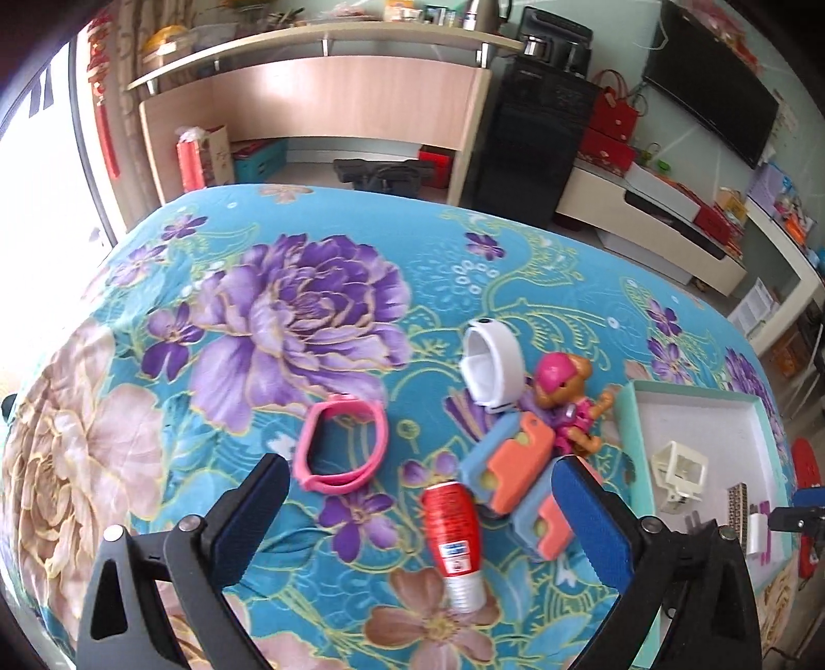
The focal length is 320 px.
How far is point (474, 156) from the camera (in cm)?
110.5
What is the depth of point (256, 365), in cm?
20.6
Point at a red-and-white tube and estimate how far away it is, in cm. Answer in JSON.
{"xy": [451, 522], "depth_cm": 15.2}
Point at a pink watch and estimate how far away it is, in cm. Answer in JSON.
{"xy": [345, 482], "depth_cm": 16.1}
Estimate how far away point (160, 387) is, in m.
0.182
